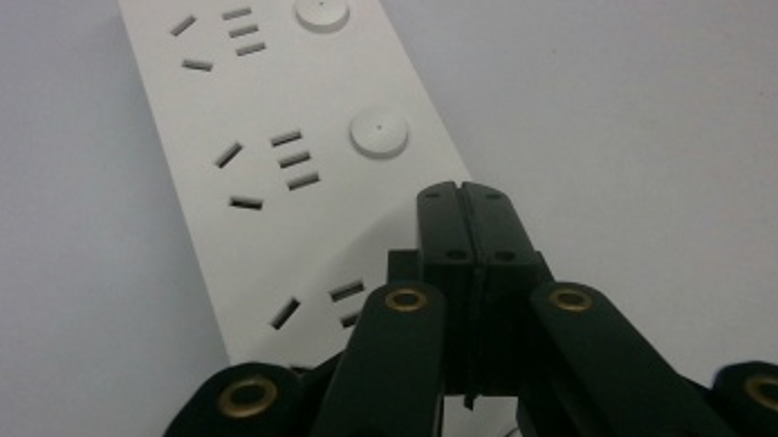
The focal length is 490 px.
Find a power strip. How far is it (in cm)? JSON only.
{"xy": [299, 126], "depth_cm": 12.4}
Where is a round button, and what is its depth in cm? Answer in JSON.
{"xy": [319, 5], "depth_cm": 13.7}
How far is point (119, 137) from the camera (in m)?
0.151
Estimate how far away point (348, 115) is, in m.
0.127
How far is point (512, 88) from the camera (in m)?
0.174
